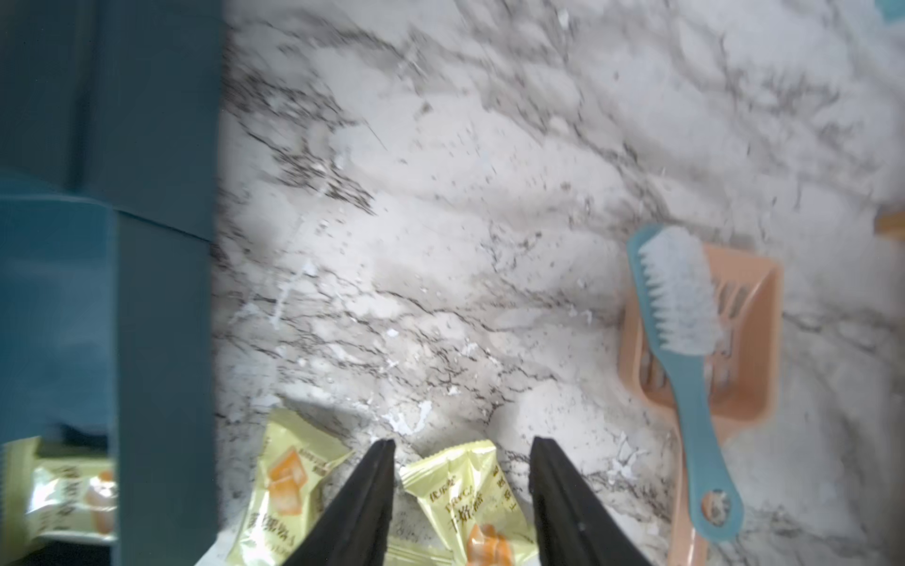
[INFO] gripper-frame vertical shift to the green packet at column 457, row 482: down: 7 centimeters
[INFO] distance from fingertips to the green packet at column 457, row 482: 8 centimeters
